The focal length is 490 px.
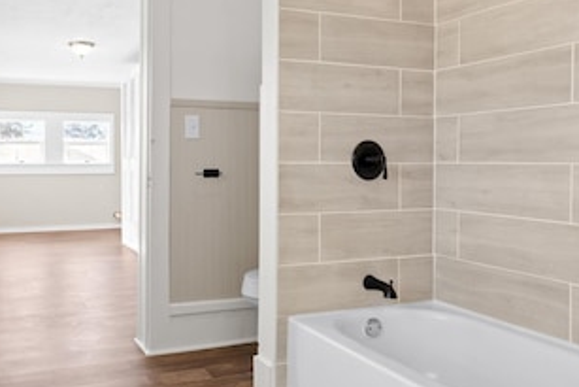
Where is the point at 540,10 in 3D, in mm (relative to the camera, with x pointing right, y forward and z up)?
(875, 2030, 676)

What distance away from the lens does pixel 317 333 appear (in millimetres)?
1921

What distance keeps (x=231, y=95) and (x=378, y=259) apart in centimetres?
113

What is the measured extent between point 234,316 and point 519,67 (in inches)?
68.9

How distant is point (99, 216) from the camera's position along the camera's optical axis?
7.34 metres

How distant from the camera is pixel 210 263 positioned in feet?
8.66

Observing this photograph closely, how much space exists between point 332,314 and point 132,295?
198 cm

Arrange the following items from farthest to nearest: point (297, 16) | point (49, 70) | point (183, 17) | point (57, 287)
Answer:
point (49, 70) → point (57, 287) → point (183, 17) → point (297, 16)

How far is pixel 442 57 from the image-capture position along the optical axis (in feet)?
7.77

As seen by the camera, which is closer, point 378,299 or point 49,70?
point 378,299

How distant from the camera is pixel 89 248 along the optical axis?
553 cm

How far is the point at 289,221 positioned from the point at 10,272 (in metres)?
3.27

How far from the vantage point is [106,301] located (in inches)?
133

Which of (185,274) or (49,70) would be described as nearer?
(185,274)

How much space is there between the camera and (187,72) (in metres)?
2.51

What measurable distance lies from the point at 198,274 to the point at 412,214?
1084mm

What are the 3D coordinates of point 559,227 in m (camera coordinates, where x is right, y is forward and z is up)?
(0.91, 2.02, -0.11)

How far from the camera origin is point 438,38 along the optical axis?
238 cm

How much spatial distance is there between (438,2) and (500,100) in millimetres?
550

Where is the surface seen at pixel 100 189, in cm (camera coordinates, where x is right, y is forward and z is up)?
(-301, 735, 5)

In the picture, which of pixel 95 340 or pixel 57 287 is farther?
pixel 57 287

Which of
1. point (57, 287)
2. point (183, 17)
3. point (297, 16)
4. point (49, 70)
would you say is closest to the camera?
point (297, 16)

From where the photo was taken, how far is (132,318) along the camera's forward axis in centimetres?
303
